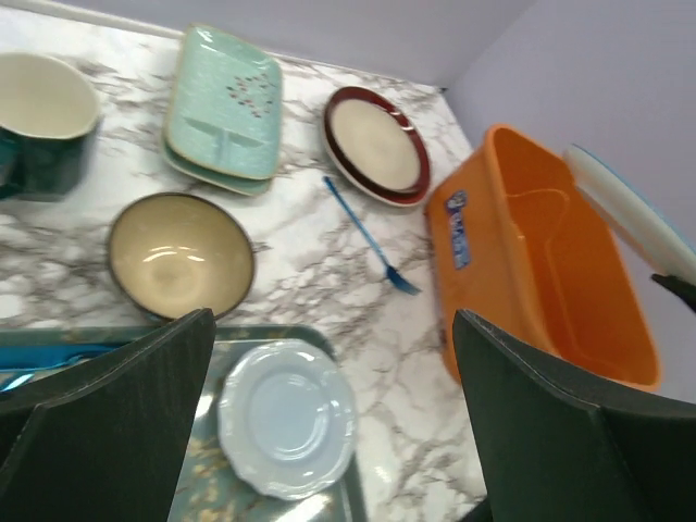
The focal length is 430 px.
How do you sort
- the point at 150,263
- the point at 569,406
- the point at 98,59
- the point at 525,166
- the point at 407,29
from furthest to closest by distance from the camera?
the point at 407,29 > the point at 525,166 > the point at 98,59 > the point at 150,263 > the point at 569,406

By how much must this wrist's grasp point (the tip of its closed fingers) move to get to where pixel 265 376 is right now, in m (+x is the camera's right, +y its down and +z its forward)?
(-0.078, 0.091, 0.271)

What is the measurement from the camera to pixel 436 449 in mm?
521

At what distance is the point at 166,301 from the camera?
40.9cm

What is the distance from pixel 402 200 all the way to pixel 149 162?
0.352 metres

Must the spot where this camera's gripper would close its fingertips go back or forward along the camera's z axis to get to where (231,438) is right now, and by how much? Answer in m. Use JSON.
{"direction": "forward", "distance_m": 0.223}

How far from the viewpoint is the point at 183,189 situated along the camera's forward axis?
483mm

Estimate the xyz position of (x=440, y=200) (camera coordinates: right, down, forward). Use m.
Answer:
(0.138, -0.101, 0.654)

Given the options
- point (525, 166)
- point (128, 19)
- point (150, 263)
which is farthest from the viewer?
point (525, 166)

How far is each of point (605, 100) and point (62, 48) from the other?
824 mm

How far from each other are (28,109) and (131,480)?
336mm

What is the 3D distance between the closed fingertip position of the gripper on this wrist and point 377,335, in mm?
407

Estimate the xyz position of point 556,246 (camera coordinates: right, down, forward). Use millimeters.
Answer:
(364, -35, 752)

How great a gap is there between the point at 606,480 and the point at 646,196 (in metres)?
0.820

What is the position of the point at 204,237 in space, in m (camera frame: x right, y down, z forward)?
(-0.147, -0.029, 0.428)

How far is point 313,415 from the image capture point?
1.430 feet

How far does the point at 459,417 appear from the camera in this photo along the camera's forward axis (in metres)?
0.564

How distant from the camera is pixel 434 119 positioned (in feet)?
2.879

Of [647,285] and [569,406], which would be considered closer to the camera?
[569,406]

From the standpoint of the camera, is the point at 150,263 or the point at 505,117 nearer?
the point at 150,263

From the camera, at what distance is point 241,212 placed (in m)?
0.514

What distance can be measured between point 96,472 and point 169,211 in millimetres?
354

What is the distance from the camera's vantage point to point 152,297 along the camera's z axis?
40.2cm

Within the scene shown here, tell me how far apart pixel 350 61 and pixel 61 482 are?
0.819m

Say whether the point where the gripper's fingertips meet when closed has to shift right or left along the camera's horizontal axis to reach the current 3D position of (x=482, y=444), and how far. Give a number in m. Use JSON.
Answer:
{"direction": "right", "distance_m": 0.043}

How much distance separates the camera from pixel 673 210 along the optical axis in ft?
2.276

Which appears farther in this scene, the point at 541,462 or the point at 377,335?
the point at 377,335
